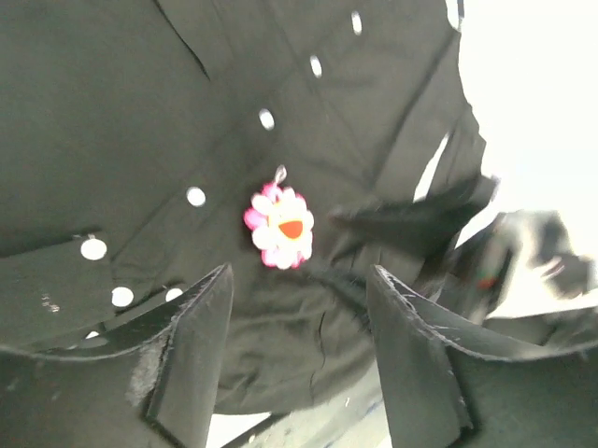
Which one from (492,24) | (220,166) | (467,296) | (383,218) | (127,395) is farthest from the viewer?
(492,24)

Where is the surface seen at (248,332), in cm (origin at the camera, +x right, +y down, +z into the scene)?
(-4.2, 8.3, 28.6)

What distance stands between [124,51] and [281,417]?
30.9cm

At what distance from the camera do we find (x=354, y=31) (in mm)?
373

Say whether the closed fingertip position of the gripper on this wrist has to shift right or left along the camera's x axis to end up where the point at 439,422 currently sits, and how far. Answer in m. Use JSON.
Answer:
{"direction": "right", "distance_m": 0.029}

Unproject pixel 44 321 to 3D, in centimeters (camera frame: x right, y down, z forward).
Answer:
(-13.1, 4.8, 18.4)

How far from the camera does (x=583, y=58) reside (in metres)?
0.639

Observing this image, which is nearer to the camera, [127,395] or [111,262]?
[127,395]

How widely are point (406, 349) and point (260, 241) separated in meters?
0.196

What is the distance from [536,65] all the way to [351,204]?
1.896ft

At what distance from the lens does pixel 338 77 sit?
0.357 meters

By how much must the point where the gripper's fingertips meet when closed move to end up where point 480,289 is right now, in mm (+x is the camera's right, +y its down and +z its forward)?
(89, 13, 27)

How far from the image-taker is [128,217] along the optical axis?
0.723 feet

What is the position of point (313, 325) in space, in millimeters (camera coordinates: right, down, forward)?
(11, 93, 344)

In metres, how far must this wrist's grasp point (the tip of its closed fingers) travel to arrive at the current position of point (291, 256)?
0.148

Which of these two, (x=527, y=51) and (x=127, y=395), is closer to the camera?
(x=127, y=395)

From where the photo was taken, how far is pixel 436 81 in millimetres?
502

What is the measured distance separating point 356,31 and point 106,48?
0.259m

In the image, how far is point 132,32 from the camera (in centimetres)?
21.7

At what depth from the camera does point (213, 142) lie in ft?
0.849

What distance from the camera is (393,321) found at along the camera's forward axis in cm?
10.3

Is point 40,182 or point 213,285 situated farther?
point 40,182

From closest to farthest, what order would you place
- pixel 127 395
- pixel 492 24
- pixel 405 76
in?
pixel 127 395, pixel 405 76, pixel 492 24

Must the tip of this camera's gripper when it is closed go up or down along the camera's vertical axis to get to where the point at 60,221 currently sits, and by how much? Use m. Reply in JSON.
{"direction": "up", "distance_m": 0.021}

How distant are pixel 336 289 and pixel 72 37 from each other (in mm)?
212

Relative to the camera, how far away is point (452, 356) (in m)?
0.063

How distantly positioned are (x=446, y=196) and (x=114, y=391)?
205mm
